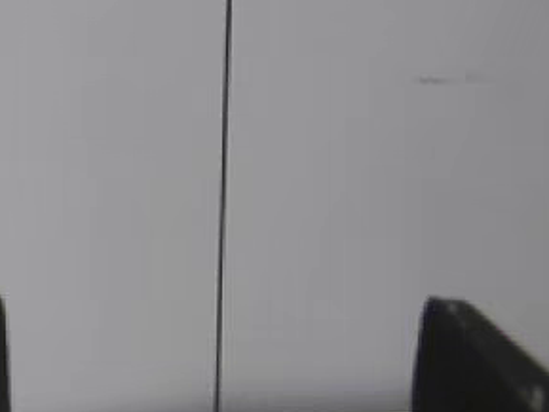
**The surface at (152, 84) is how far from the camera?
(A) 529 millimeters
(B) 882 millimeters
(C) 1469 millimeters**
(A) 529 millimeters

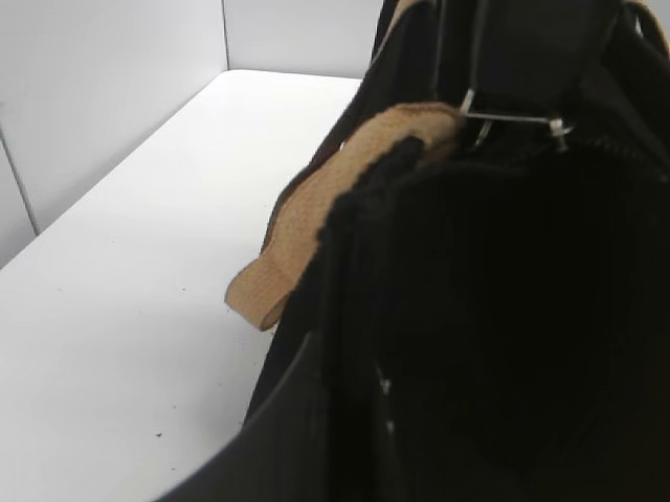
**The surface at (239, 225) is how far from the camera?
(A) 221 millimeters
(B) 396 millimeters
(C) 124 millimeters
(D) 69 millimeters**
(B) 396 millimeters

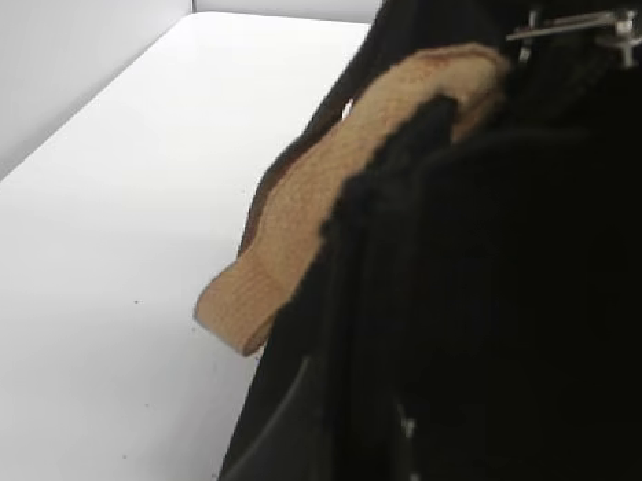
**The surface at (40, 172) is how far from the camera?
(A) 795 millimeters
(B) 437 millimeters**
(B) 437 millimeters

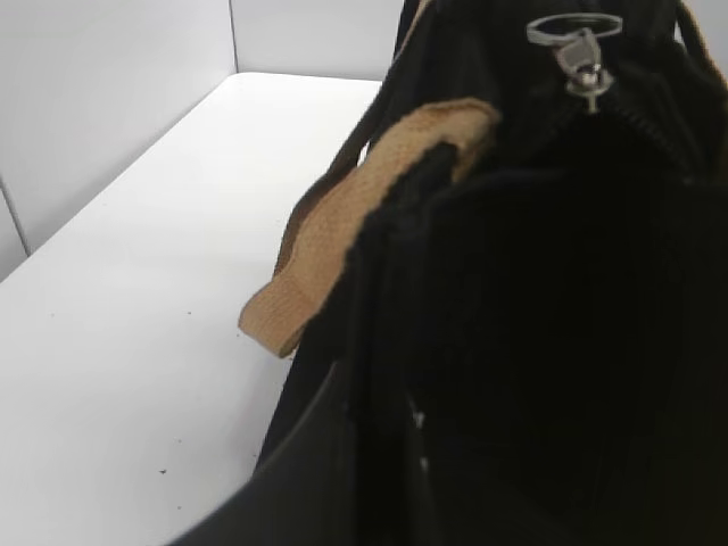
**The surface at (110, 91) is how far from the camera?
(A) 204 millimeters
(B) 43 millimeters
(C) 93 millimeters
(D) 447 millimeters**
(D) 447 millimeters

